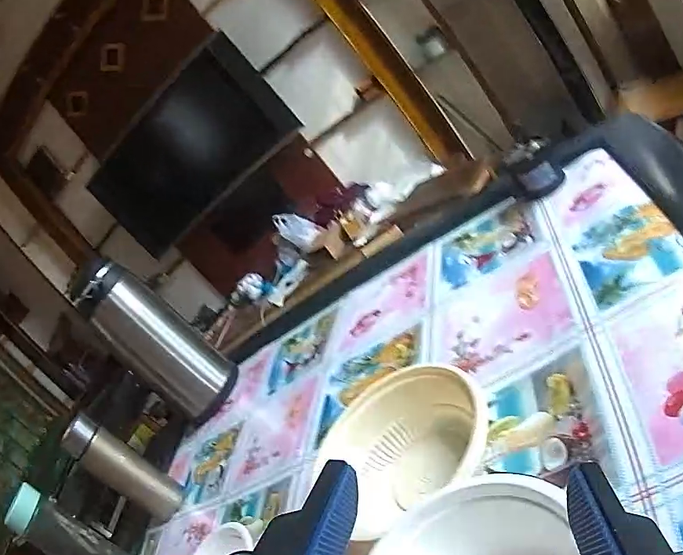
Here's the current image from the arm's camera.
Give me the depth of pixel (76,194). Report lengths in centimeters. Leave out the unit. Answer: 281
Pixel (447,409) — depth, in centimeters? Leave out the unit. Answer: 35
Which has the lower depth value, pixel (582,66) or pixel (478,472)? Answer: pixel (478,472)
Depth estimate for pixel (280,98), please. Report lengths in centimeters. Leave out the unit. Answer: 226
From pixel (280,98), how far is pixel (76,194), in centimeters? Leave out the unit. Answer: 157
Not the pixel distance, the real one: how far is pixel (582,66) from pixel (447,409), in centimeters? Leave out the unit. Answer: 181
How far is pixel (290,125) located from pixel (56,423), in centimeters? Leave out the unit. Answer: 269
